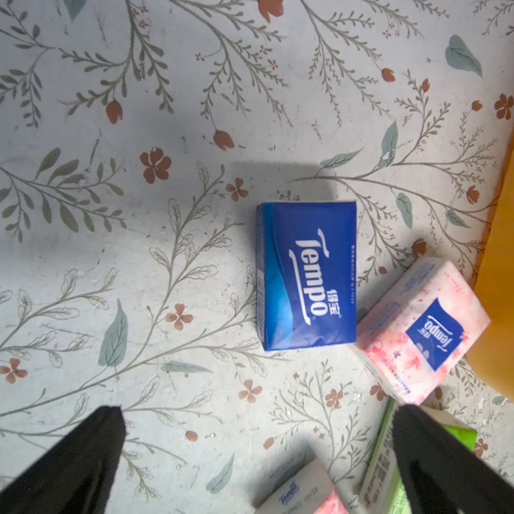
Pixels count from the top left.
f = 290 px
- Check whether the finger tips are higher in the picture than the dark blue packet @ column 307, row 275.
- no
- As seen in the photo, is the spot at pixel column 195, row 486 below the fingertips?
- yes
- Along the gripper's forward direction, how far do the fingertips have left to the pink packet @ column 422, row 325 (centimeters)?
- 6.9 cm
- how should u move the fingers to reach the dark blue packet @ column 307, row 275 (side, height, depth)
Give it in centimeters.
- right: 2.8 cm; up: 1.3 cm; forward: 6.7 cm
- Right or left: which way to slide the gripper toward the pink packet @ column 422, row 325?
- right
